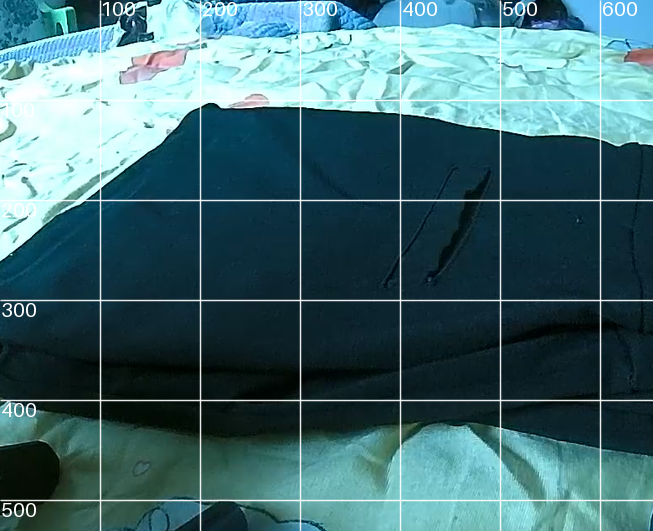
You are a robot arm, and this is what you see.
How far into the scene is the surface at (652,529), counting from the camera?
Around 0.112 m.
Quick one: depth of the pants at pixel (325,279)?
Around 0.193 m.
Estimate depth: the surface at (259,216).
Around 0.245 m.
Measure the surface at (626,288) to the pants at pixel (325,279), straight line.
Around 0.090 m.
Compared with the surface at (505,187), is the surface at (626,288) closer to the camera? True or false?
True.
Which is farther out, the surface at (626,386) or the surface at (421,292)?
The surface at (421,292).
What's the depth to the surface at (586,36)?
Around 0.636 m.
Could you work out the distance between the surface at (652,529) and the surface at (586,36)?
Around 0.653 m.
